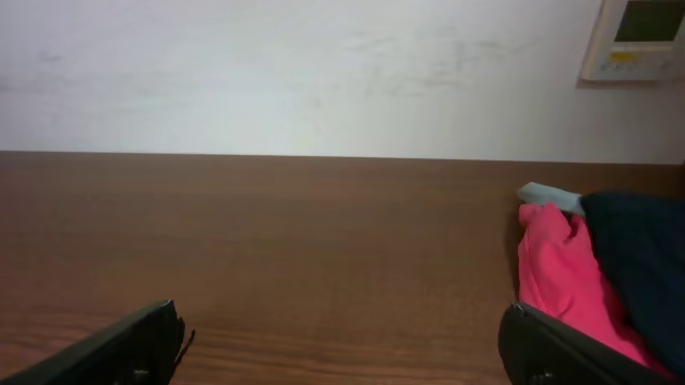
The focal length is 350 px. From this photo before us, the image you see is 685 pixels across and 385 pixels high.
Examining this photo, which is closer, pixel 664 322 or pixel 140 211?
pixel 664 322

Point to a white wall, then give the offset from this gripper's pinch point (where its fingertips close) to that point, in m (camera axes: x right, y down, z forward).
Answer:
(321, 74), offset (-0.029, -0.226, 0.472)

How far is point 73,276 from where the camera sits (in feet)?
1.193

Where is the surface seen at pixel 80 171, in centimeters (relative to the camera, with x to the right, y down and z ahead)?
(-44.5, -3.4, 59.3)

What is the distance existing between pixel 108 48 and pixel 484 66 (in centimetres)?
61.4

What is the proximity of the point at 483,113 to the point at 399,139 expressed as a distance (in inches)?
5.66

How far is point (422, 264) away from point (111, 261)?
1.127ft

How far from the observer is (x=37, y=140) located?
0.669 meters

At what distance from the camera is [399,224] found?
0.440m

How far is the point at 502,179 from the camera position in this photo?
0.547 metres

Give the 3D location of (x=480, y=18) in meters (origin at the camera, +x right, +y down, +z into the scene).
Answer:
(0.208, -0.256, 0.510)

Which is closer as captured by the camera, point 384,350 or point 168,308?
point 168,308

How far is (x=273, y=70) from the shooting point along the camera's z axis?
57.0 centimetres

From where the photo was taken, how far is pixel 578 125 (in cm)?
57.7

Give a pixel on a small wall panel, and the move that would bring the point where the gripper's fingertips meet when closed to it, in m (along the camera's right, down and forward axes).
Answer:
(637, 37), offset (0.432, -0.258, 0.405)

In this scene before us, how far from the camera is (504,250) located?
388mm

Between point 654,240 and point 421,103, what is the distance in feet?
1.179

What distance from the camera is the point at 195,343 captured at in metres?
0.291

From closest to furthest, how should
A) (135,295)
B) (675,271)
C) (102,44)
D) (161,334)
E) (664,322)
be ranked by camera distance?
(161,334) → (664,322) → (675,271) → (135,295) → (102,44)
